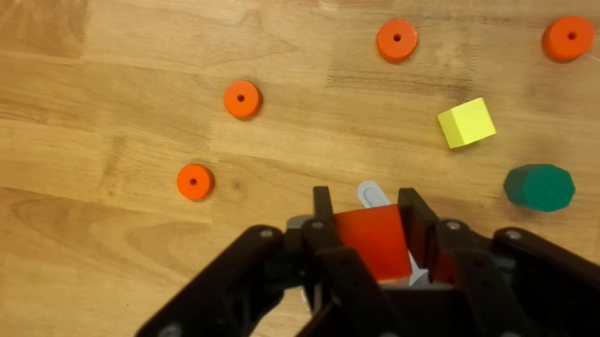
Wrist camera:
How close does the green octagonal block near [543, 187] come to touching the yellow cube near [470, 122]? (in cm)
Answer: about 3.6 centimeters
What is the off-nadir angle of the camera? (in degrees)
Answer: about 8°
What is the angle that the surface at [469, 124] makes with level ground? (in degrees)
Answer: about 0°
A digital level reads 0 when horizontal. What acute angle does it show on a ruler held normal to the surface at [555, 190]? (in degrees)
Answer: about 86°
